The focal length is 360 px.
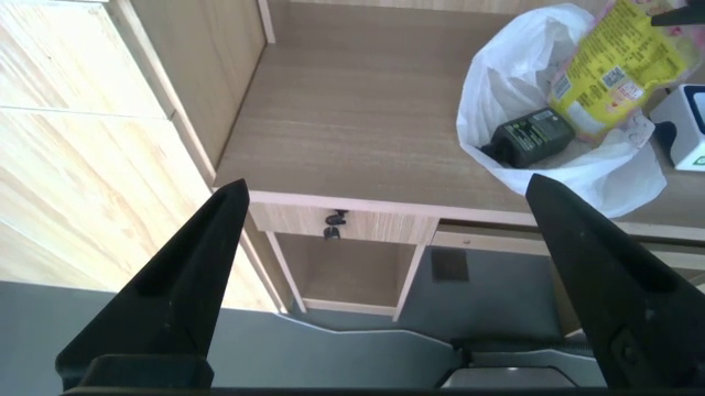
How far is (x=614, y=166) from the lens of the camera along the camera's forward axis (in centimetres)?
41.3

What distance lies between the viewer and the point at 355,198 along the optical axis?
1.479ft

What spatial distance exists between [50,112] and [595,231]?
49.9 cm

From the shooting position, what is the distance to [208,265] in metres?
0.097

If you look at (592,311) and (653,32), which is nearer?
(592,311)

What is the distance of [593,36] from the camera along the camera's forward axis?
0.464m

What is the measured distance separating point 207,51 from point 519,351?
1.038m

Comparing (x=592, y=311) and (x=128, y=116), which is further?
(x=128, y=116)

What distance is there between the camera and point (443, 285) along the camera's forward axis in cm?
110.3

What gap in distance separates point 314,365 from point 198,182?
709mm

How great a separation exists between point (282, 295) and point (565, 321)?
782 mm

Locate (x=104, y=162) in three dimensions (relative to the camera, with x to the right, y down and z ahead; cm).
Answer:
(-31.4, -5.5, 45.3)

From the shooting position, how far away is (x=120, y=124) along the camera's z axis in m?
0.389

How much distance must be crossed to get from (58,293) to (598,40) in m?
1.456

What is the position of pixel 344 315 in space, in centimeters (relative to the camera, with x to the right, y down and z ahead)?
(-2.6, 32.1, 106.2)

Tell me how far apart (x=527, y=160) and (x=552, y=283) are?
813mm

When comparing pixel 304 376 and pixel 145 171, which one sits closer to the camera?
pixel 145 171

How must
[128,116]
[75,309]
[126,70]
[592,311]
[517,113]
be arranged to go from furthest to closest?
[75,309] → [517,113] → [128,116] → [126,70] → [592,311]

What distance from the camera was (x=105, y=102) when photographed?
36.3cm

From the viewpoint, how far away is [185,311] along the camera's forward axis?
0.084 metres

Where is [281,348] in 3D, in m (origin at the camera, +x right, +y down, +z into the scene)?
(-0.200, 0.399, 1.014)

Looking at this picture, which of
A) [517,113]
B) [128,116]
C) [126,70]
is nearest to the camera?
[126,70]

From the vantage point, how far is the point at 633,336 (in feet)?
0.258
